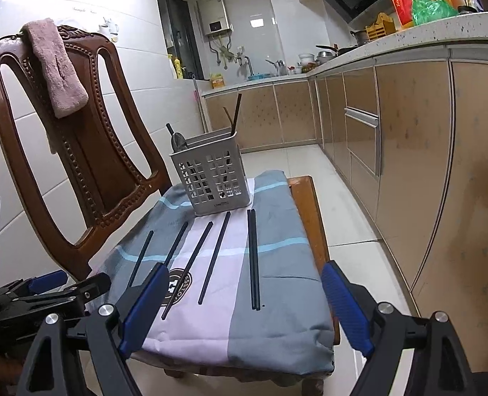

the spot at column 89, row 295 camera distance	5.3 inches
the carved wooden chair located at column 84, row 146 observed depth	13.9 inches
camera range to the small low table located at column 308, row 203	16.9 inches
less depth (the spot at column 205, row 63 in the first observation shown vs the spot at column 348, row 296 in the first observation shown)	the spot at column 348, row 296 in the first observation shown
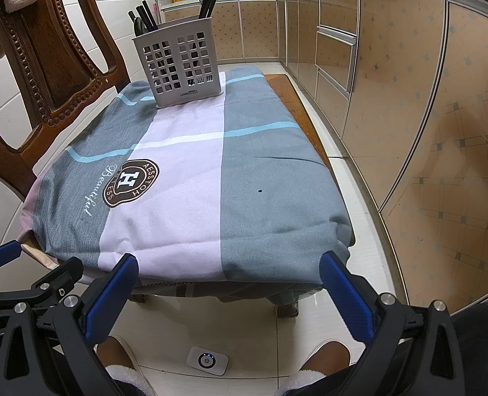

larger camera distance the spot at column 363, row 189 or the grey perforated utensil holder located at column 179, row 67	the spot at column 363, row 189
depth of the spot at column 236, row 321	19.3 inches
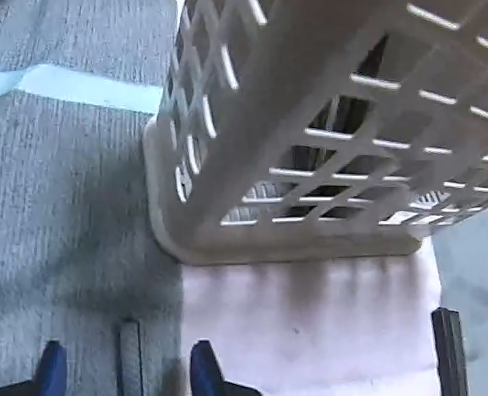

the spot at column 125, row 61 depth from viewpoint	6.9 inches
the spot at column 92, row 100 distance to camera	6.2 inches
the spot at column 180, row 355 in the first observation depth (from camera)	7.8 inches
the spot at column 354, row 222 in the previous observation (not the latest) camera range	26.1 inches
